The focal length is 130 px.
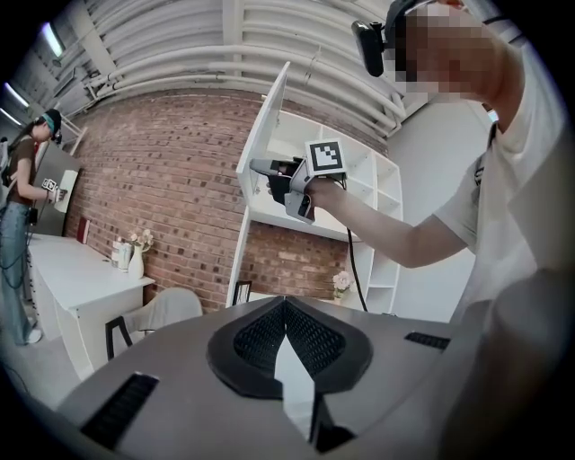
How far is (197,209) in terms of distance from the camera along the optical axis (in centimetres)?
77.9

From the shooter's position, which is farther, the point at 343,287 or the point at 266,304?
the point at 343,287

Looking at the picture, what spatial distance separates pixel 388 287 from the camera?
701 millimetres

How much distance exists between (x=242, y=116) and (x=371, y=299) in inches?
71.09

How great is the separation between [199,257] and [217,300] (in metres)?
0.299

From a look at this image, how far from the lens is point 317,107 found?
1.108 m

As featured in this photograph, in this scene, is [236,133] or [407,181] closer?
[236,133]

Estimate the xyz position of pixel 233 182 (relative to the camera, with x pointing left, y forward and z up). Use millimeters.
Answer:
(360, 851, 320)

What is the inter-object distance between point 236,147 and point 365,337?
3.746ft

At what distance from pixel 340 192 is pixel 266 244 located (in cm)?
67.2

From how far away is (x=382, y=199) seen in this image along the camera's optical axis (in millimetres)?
816

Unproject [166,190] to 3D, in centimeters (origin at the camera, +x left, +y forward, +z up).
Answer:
(83.1, 73.8, 27.9)

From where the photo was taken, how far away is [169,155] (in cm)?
76.1

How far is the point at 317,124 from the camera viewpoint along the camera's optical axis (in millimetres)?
684

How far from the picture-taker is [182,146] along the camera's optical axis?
791 mm

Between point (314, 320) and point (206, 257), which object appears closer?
point (314, 320)

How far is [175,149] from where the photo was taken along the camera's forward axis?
0.776 m

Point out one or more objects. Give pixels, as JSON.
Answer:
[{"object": "door", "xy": [266, 153]}, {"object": "person", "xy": [22, 207]}]
